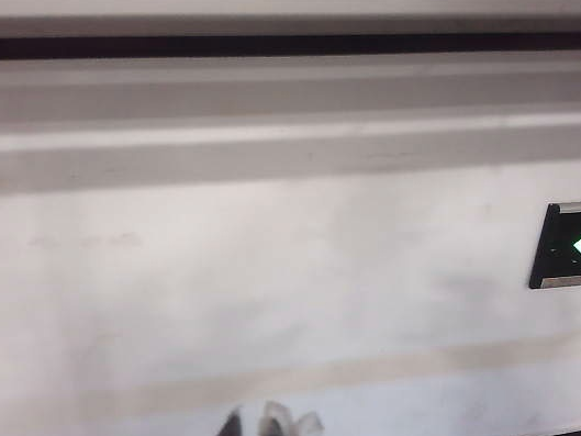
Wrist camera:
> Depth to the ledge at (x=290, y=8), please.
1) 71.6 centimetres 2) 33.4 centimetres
2)
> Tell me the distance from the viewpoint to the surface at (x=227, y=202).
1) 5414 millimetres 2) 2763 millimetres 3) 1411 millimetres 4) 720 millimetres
4)
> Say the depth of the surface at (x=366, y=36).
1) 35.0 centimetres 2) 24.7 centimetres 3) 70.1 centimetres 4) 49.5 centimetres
1)
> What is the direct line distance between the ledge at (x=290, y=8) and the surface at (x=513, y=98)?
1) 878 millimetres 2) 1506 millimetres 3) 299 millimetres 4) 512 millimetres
4)
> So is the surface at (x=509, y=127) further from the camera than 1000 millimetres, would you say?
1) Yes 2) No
2)
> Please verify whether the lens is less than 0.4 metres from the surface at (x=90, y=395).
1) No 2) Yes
1)
